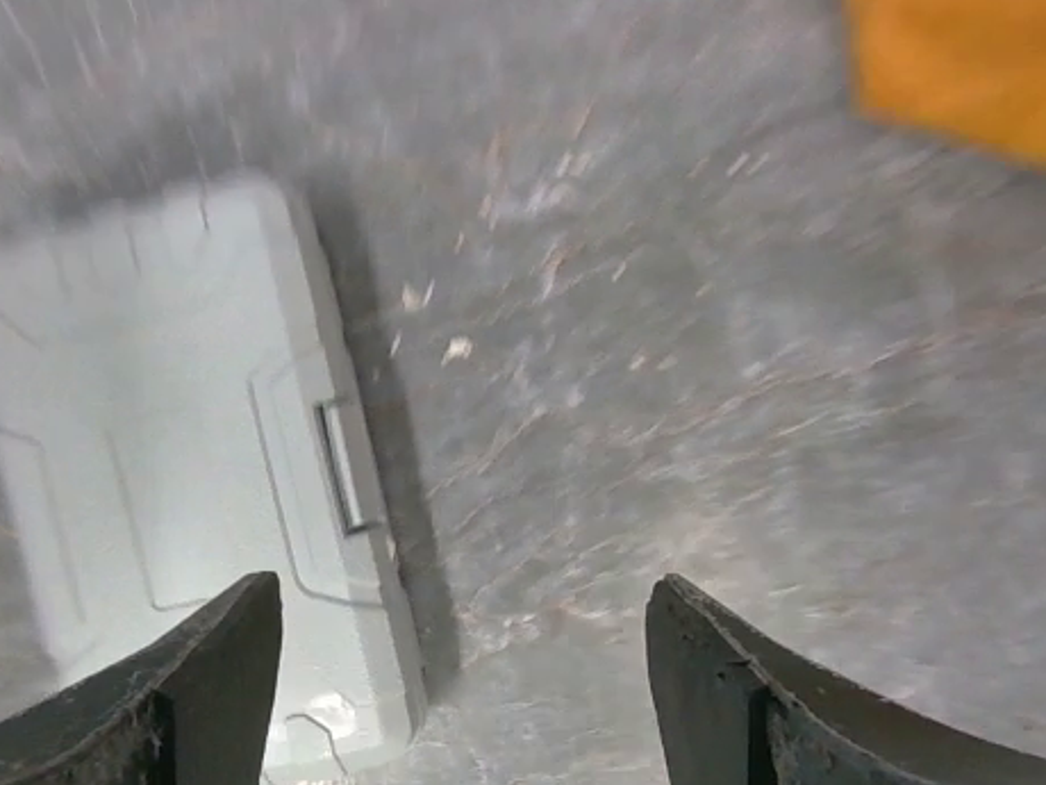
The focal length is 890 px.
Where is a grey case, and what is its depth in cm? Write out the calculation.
Location: (167, 381)
Endpoints: (22, 542), (370, 455)
Apparent size = √((370 − 22)² + (542 − 455)²) = 359 px
Real size ≈ 12.0 cm
Depth = focal length × real size ÷ apparent size = 890 × 12.0 ÷ 359 = 29.7 cm
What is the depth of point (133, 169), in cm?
33.1
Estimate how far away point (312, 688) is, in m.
0.288
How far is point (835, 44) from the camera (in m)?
0.307
